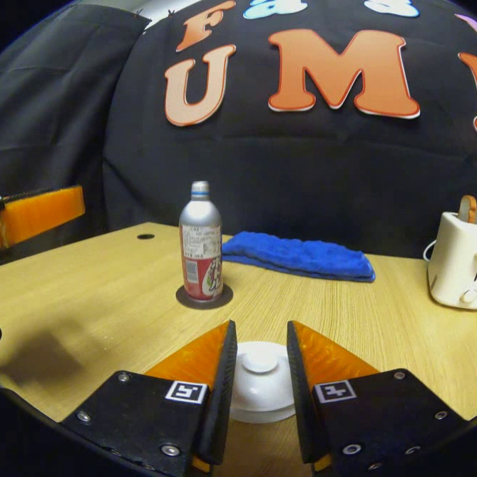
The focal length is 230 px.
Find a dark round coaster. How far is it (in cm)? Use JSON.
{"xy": [197, 304], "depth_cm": 32.6}
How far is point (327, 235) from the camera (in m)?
0.568
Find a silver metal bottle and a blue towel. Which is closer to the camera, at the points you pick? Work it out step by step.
Silver metal bottle: pixel (201, 219), depth: about 28.9 cm
Blue towel: pixel (321, 260), depth: about 46.2 cm
Depths: 28.9 < 46.2
Answer: silver metal bottle
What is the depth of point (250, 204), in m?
0.624
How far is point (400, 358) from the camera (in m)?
0.191
